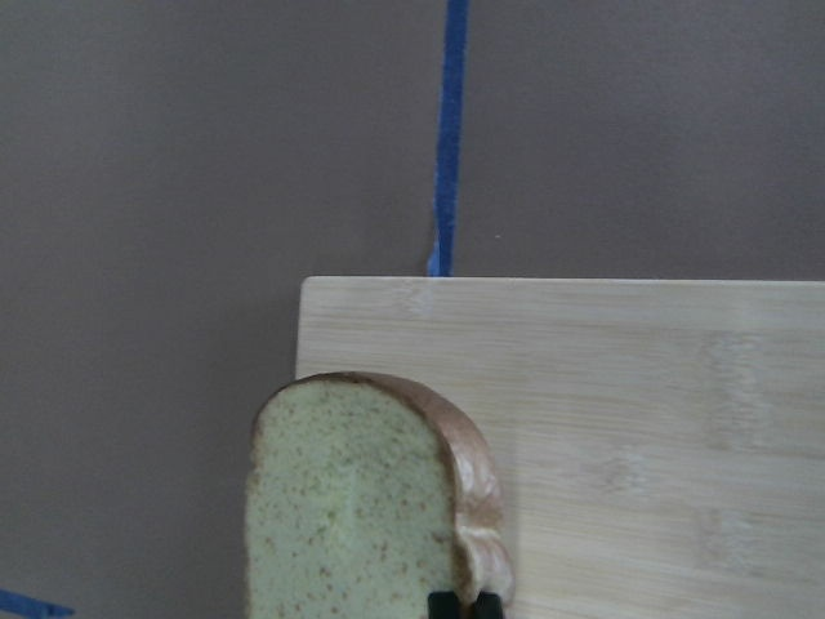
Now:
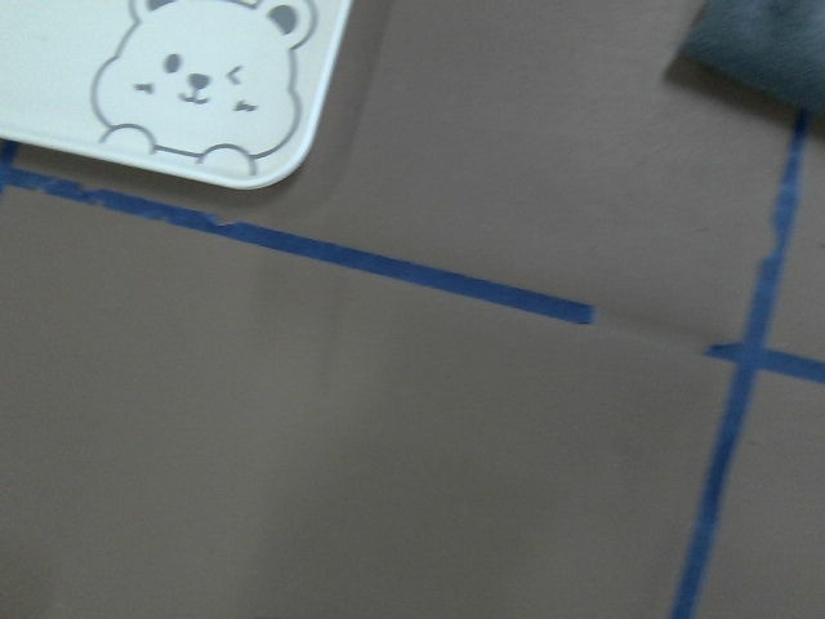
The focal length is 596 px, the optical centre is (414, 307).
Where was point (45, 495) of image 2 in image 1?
out of view
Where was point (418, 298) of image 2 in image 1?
out of view
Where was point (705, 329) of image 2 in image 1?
out of view
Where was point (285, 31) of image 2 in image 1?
out of view
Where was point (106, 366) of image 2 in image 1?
out of view
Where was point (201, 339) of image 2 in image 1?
out of view
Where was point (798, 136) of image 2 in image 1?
out of view
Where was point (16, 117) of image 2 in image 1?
out of view
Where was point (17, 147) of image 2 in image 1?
out of view
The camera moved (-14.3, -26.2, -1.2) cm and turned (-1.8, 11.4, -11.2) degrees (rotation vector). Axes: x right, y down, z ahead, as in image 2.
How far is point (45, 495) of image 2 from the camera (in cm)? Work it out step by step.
Match in image 1: out of view, so can't triangulate
Estimated depth ≈ 30.4 cm
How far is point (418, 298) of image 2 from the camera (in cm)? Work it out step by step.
Match in image 1: out of view, so can't triangulate
Estimated depth ≈ 29.5 cm
